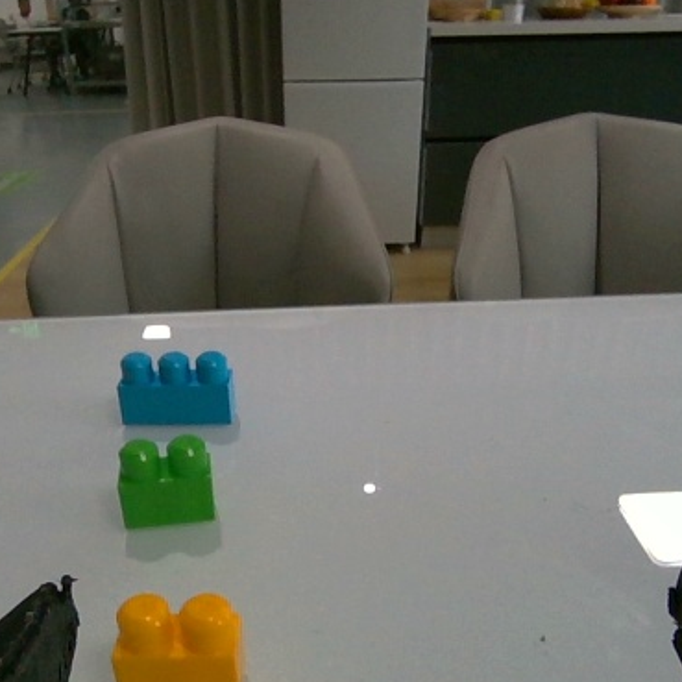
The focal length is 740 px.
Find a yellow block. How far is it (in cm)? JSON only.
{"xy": [178, 651], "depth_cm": 37.3}
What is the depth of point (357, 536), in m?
0.510
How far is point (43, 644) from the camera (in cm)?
8.8
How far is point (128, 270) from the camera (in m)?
1.069
